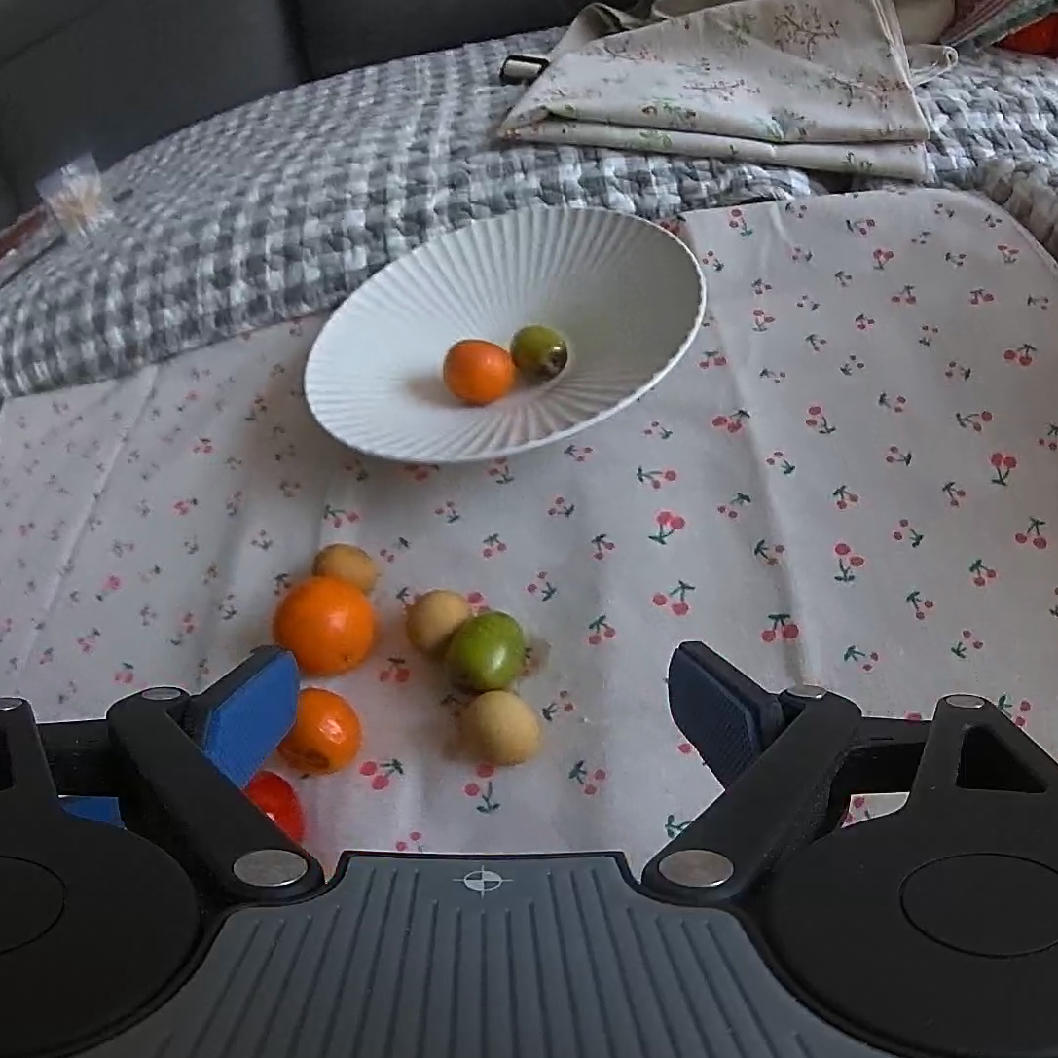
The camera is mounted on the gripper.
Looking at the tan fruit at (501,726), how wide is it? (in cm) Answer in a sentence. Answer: The width across the tan fruit at (501,726) works out to 2.4 centimeters.
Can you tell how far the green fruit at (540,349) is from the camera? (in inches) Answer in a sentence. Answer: Seen from the camera, the green fruit at (540,349) lies at a depth of 14.5 inches.
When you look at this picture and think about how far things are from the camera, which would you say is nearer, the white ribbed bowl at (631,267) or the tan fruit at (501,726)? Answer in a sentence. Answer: When the white ribbed bowl at (631,267) and the tan fruit at (501,726) are compared by distance to the camera, the closer is the tan fruit.
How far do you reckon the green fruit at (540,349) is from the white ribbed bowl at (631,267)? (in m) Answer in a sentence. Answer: Between the green fruit at (540,349) and the white ribbed bowl at (631,267), the distance is 0.077 meters.
